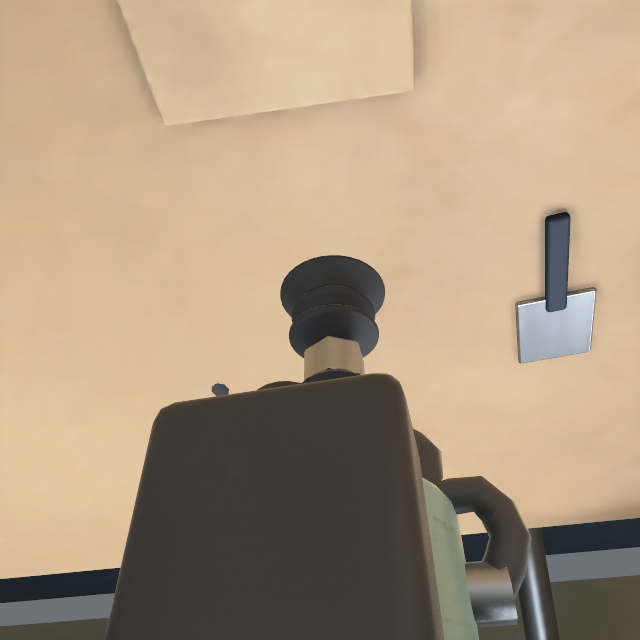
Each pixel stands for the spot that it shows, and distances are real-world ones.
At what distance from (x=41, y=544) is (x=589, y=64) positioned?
21.54 inches

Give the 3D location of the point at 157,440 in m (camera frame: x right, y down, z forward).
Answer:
(-0.019, 0.014, 0.068)

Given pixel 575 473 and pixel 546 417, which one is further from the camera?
pixel 575 473

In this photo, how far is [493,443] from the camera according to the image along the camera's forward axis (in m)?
0.384

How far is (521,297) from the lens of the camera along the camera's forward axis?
27.9cm

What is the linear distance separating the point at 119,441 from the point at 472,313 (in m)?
0.244

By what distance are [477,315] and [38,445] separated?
297 millimetres

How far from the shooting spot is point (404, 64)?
18.7 centimetres

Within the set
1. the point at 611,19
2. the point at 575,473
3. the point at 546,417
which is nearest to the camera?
the point at 611,19

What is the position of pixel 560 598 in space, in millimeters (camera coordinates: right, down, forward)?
(1264, 1464, 2986)

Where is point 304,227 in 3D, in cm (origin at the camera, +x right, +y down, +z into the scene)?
(-0.7, -4.0, 24.6)

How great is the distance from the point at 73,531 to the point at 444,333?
0.378 metres

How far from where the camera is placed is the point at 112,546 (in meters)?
0.514

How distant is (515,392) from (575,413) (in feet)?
0.163

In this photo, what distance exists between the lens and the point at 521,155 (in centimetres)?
22.1

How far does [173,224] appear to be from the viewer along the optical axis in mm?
244

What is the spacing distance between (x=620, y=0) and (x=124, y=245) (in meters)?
0.208

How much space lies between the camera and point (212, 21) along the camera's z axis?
0.581ft

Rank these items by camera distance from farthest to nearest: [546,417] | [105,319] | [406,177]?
[546,417], [105,319], [406,177]

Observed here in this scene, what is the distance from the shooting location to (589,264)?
263 millimetres

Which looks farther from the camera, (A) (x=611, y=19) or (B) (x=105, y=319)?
(B) (x=105, y=319)

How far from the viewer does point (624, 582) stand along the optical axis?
2967mm

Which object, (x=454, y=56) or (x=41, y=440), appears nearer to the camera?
(x=454, y=56)
